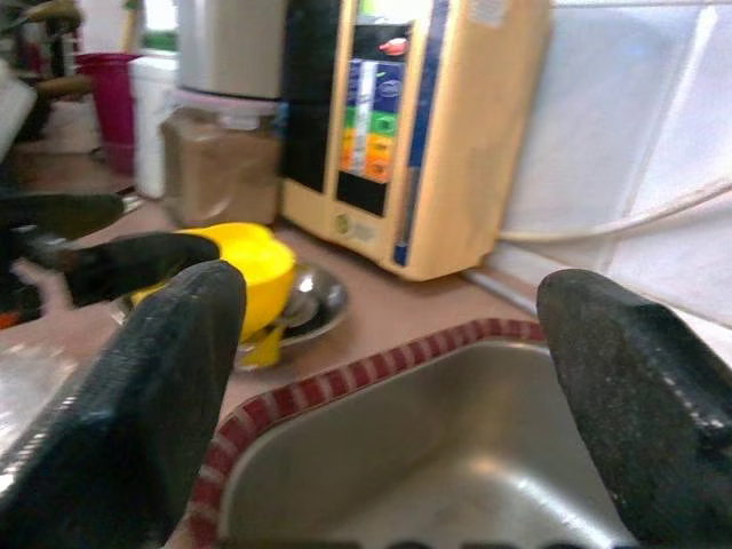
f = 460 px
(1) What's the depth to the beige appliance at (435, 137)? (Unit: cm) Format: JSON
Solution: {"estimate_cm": 36.2}
